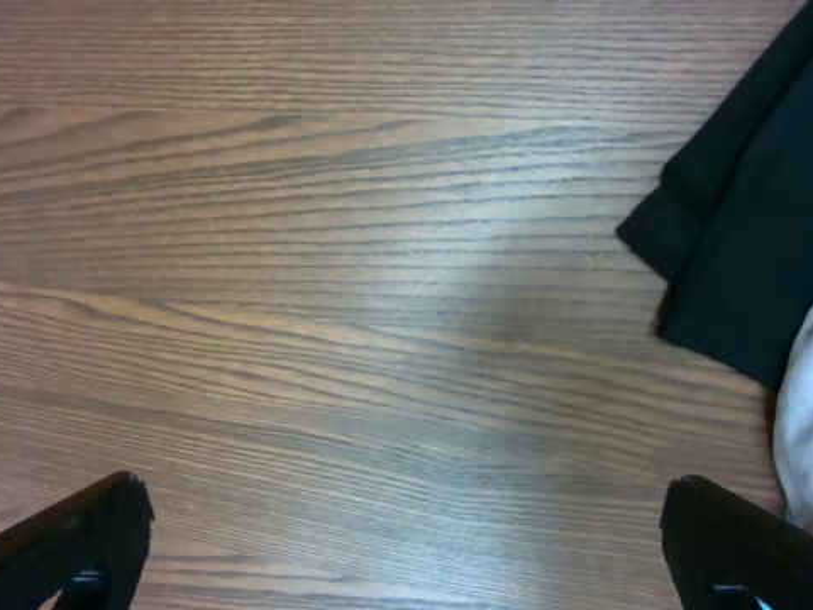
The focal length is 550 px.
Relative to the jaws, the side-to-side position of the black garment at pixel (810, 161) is 18.8 cm to the right.
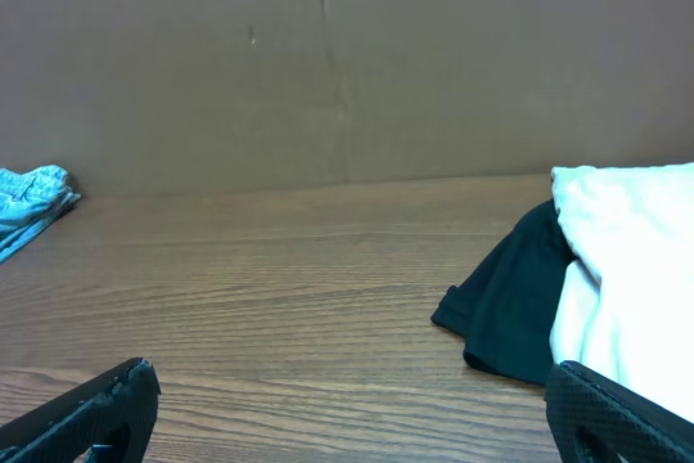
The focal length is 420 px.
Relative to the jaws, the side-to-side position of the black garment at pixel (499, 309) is 11.9 cm to the right.
